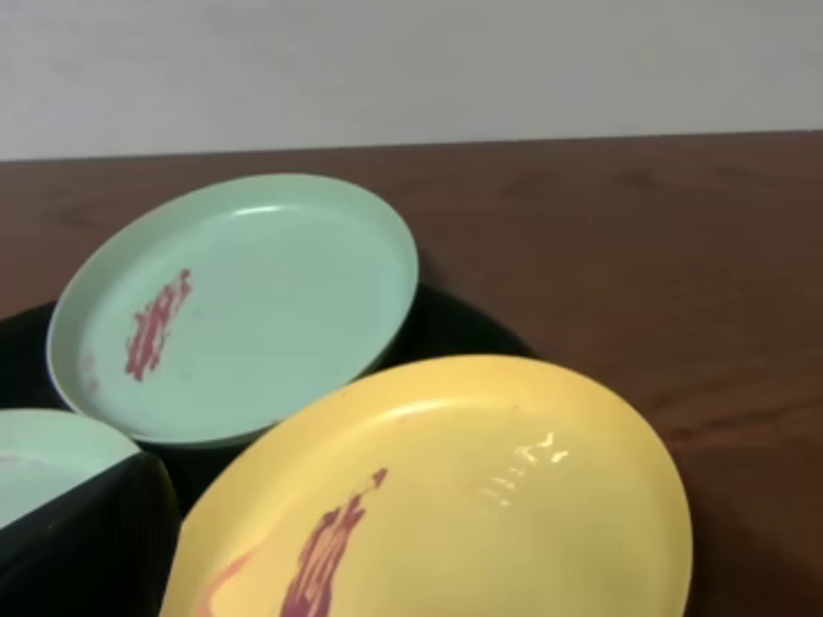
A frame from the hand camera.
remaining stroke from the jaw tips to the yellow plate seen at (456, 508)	13.4 centimetres.
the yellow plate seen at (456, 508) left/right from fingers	2.2 centimetres left.
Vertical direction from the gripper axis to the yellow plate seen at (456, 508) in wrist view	Down.
